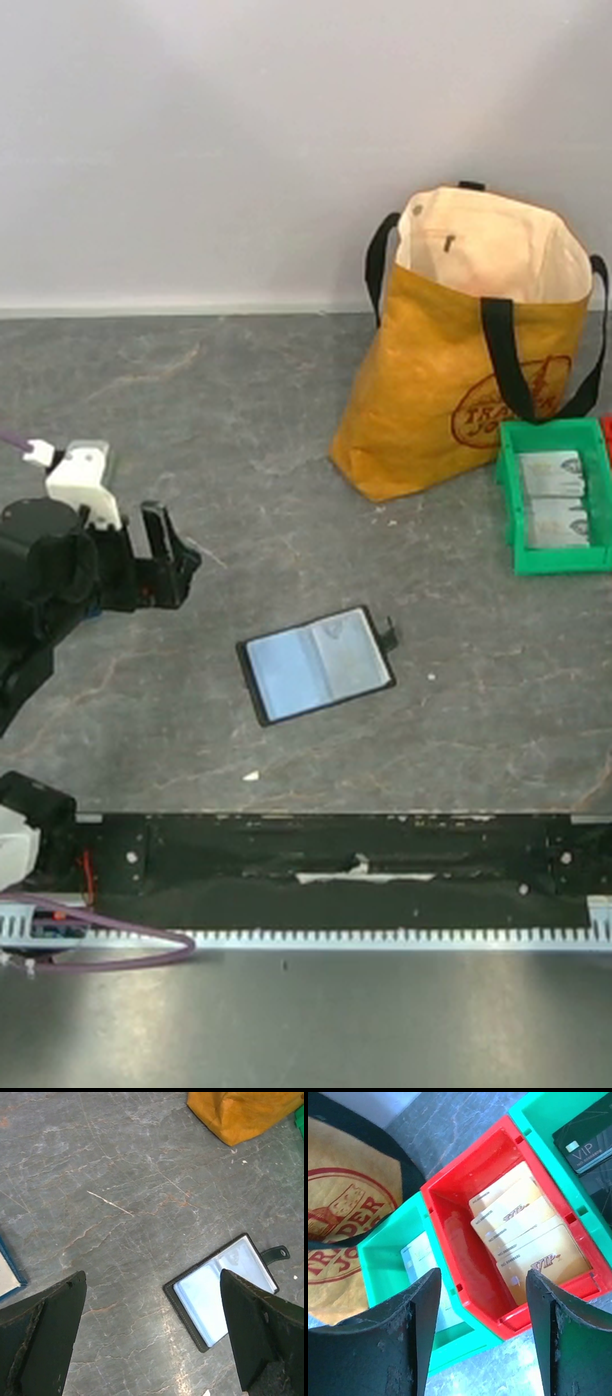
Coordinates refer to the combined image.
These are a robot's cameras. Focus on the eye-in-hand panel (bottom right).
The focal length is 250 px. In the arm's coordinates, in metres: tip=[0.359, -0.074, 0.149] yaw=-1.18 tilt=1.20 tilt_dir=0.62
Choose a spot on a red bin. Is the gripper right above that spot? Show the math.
Red bin: at (458, 1241)
Spot straight below the gripper: (545, 1287)
Offset right in the picture ≈ -0.073 m
Offset up in the picture ≈ 0.049 m
Picture right, in the arm's axes = (cos(yaw), sin(yaw)) = (cos(-1.18), sin(-1.18)) = (0.381, -0.925)
Picture up, in the arm's axes = (-sin(yaw), cos(yaw)) = (0.925, 0.381)
Move = offset right × picture right + offset up × picture up = -0.073 × (0.381, -0.925) + 0.049 × (0.925, 0.381) = (0.018, 0.086) m
Target = tip + move = (0.359, -0.074) + (0.018, 0.086) = (0.377, 0.012) m
Distance to move = √(0.018² + 0.086²) = 0.088 m
Lined up (within 0.02 m)? 0.088 ≥ 0.02, so no
